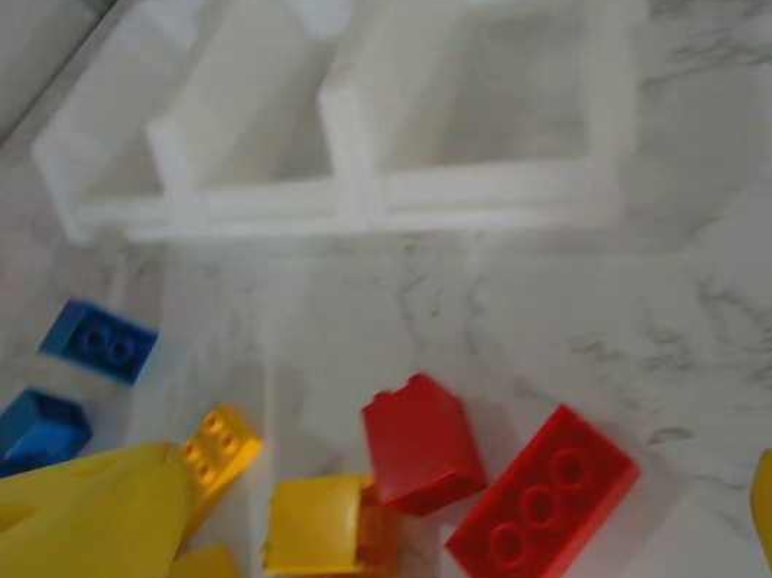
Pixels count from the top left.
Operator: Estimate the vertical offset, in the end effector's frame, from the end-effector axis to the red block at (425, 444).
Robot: down by 0.076 meters
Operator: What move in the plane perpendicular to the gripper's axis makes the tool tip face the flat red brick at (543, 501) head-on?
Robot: right by 0.025 meters, down by 0.084 meters
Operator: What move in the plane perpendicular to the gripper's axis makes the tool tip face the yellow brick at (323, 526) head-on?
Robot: left by 0.053 meters, down by 0.102 meters
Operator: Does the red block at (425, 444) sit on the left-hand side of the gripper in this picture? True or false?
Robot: true
